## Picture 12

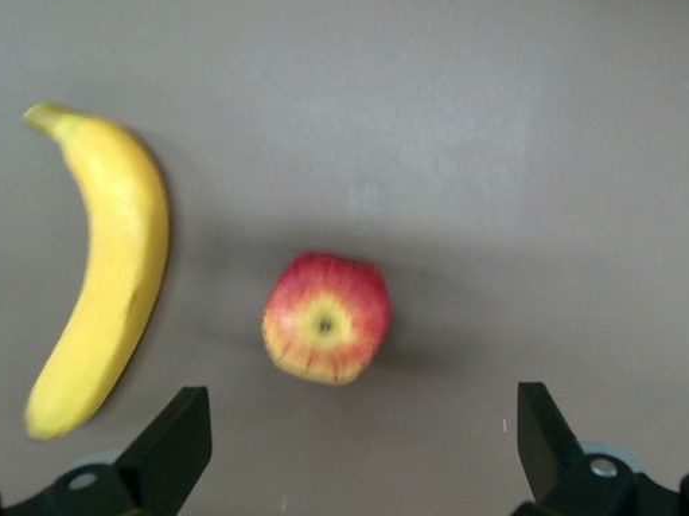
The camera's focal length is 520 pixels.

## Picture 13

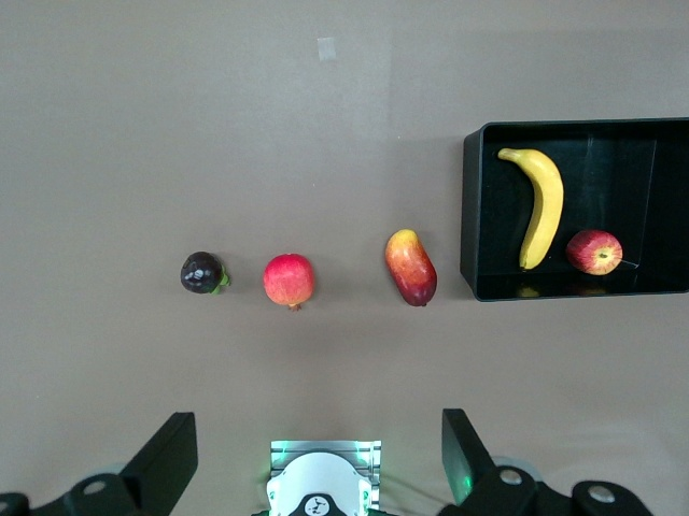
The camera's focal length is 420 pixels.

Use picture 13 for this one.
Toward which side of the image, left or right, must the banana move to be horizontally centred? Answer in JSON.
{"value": "left"}
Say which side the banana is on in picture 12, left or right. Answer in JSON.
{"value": "left"}
